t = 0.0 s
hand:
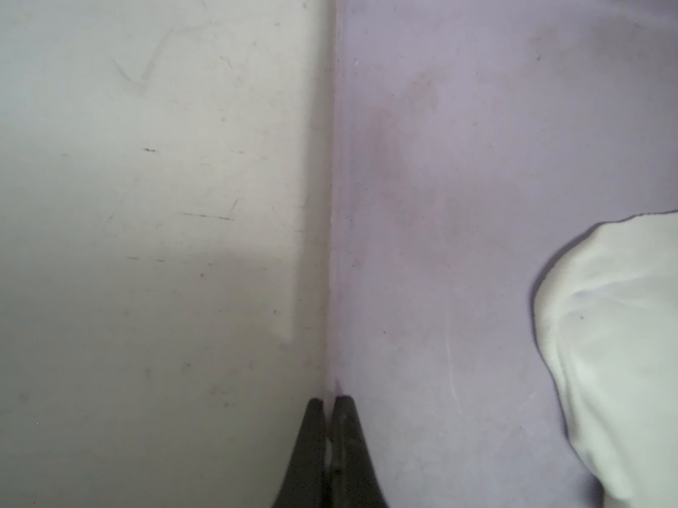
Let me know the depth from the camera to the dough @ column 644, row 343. Roughly 115 mm
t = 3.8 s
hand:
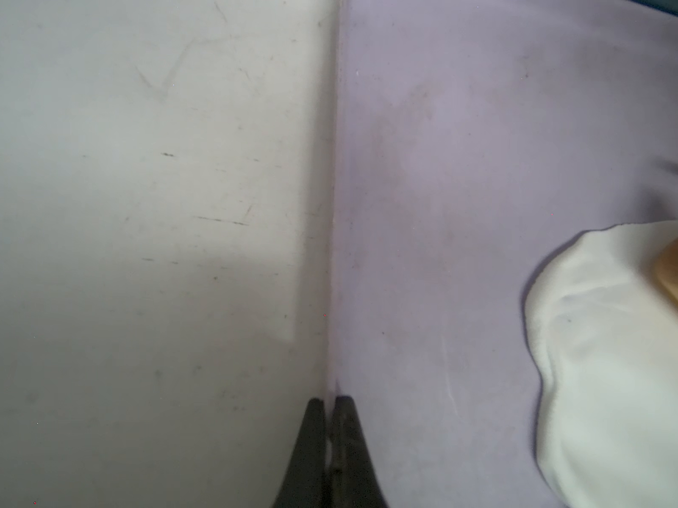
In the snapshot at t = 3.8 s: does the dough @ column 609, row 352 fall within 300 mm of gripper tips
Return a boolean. True
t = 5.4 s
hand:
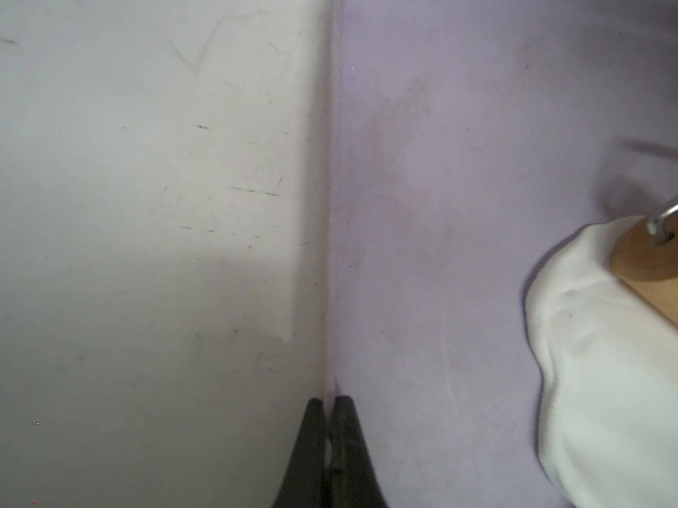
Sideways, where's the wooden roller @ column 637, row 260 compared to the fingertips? Right: 122 mm
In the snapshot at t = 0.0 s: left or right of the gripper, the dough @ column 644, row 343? Right
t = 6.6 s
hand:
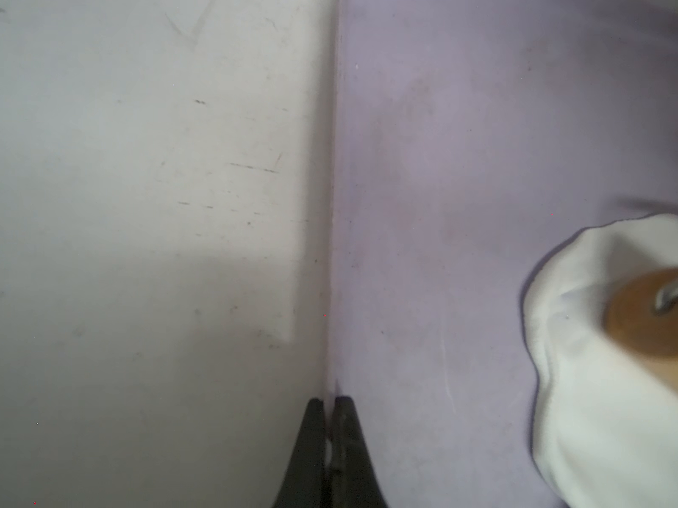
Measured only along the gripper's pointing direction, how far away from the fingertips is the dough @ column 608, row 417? Roughly 10 mm
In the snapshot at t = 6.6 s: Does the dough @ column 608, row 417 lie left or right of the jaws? Right
